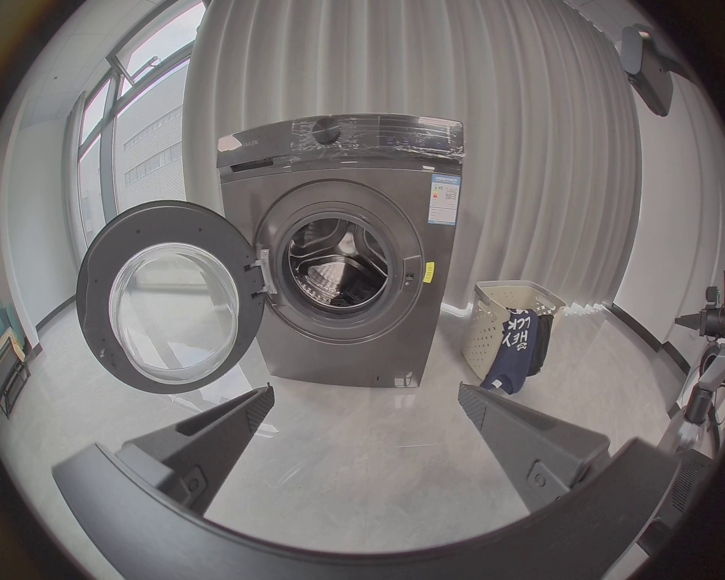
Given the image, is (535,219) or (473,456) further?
(535,219)

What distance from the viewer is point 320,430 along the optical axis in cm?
55.0

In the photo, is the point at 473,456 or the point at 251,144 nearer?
the point at 251,144

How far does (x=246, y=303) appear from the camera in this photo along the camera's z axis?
461mm

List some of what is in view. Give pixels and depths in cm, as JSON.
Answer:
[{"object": "machine", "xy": [340, 257], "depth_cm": 78.9}]

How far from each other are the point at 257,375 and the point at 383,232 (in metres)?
0.76

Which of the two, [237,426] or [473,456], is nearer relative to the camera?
[237,426]

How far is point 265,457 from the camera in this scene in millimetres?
443

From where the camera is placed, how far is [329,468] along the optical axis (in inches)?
17.30

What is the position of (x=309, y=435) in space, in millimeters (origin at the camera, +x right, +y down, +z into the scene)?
(-170, 473, 530)

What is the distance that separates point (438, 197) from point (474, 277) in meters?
0.82

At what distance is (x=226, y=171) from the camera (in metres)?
0.38

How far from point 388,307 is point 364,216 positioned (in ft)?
0.82

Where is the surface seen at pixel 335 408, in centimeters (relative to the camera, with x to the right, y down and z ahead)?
(-9.6, 42.4, 62.8)

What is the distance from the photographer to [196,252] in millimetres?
333

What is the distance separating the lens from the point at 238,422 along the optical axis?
0.212ft

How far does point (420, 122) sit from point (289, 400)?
917 millimetres

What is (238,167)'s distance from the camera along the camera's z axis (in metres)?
0.38
